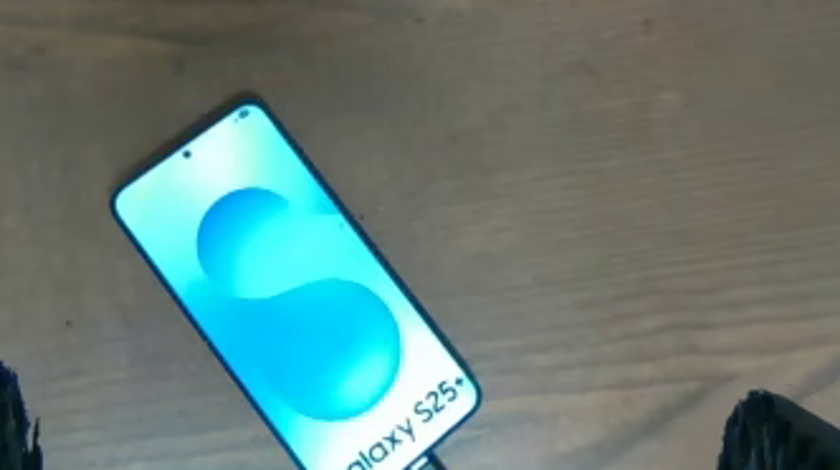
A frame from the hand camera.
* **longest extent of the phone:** 15.7 centimetres.
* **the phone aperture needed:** 7.4 centimetres.
